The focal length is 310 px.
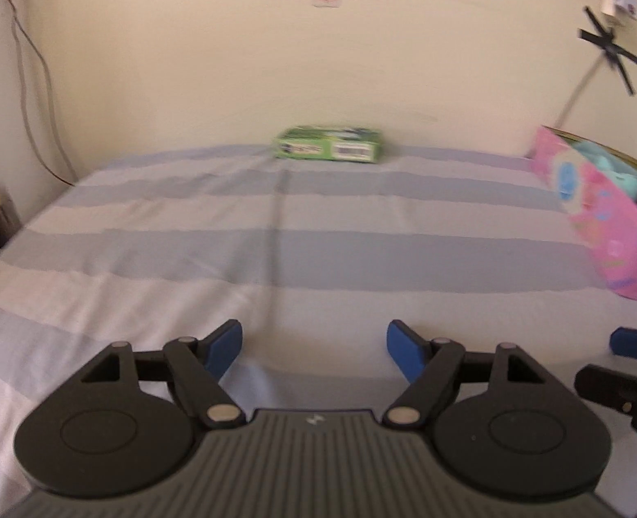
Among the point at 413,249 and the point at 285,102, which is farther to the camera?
the point at 285,102

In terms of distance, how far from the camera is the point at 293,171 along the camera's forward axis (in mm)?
336

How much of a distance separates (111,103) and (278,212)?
40.9 cm

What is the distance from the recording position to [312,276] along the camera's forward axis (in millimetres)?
204

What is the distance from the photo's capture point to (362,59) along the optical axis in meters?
0.35

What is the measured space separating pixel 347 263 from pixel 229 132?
33.2cm

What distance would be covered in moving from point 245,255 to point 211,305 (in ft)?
0.17

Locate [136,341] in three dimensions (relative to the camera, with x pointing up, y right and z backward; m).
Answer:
(-0.052, -0.113, -0.161)

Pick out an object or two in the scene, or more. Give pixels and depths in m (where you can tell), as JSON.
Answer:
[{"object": "green box", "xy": [328, 150], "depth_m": 0.355}, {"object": "cable", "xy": [24, 93]}]

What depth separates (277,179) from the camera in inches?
12.55

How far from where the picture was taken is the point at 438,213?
0.26 meters

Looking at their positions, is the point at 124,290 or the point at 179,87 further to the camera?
the point at 179,87

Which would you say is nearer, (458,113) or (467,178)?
(467,178)

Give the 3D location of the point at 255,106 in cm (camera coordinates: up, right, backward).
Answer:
(22.4, -9.2, -40.2)

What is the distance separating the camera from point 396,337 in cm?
13.3

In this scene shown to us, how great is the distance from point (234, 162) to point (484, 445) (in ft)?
1.27

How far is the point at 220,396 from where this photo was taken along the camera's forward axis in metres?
0.07

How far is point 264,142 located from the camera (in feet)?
1.43
